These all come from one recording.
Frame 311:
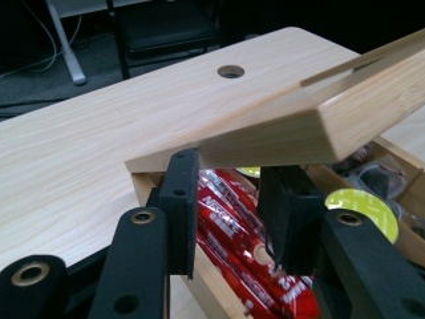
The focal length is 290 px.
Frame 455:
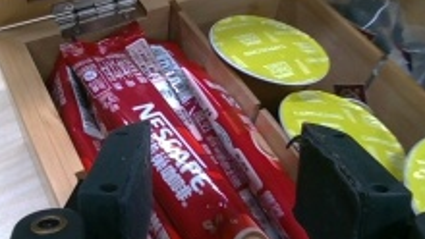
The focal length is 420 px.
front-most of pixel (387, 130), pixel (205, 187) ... Pixel (205, 187).
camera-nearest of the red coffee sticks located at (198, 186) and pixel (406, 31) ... The red coffee sticks located at (198, 186).
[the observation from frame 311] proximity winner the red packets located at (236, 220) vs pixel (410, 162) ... The red packets located at (236, 220).
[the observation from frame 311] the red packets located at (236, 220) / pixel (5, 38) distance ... 1.82 m.
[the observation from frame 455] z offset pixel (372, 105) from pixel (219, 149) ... 0.05 m.
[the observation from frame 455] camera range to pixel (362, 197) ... 0.07 m.
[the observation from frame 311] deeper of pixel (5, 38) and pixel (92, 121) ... Pixel (5, 38).
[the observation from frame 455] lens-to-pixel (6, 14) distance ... 0.16 m.
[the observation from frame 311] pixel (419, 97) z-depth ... 0.07 m.
